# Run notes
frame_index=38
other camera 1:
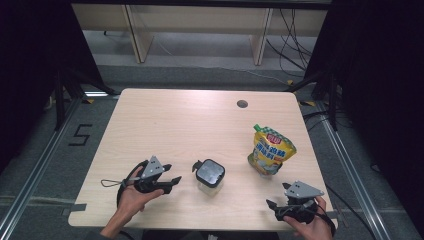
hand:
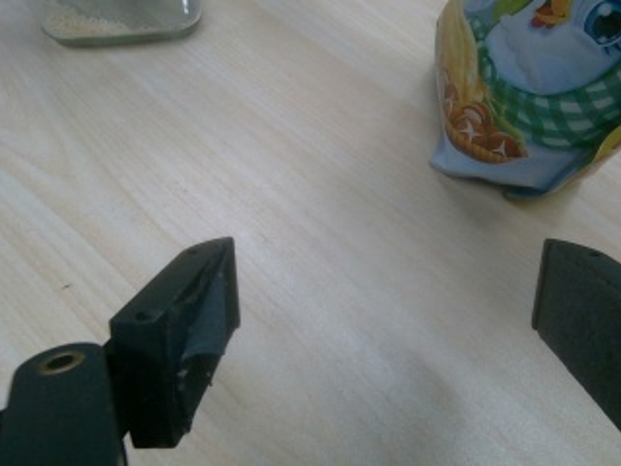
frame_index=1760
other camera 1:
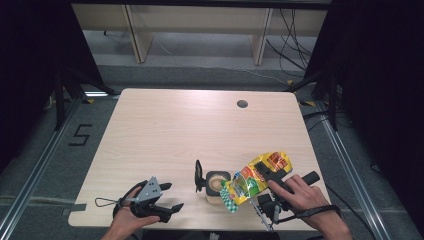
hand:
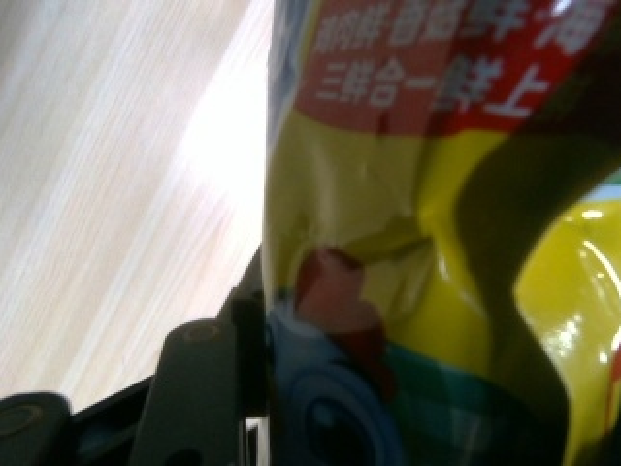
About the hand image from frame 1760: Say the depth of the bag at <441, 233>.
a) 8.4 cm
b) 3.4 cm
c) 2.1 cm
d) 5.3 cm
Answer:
d) 5.3 cm
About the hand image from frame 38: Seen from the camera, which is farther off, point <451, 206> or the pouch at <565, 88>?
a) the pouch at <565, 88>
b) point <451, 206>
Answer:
b) point <451, 206>
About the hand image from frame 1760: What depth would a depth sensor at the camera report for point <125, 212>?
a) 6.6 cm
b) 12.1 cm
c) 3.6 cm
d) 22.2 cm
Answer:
d) 22.2 cm
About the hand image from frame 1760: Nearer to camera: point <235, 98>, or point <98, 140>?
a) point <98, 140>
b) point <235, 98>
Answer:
a) point <98, 140>
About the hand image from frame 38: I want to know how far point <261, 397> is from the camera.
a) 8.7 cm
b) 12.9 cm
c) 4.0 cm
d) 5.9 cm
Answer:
b) 12.9 cm
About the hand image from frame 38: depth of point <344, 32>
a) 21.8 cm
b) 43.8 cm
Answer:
a) 21.8 cm
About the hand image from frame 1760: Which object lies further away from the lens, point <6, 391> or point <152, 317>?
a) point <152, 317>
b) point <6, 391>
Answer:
a) point <152, 317>
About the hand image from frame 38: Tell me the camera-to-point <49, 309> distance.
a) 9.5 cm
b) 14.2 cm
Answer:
b) 14.2 cm
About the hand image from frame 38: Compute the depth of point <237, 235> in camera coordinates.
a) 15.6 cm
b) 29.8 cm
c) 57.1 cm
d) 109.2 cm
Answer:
a) 15.6 cm
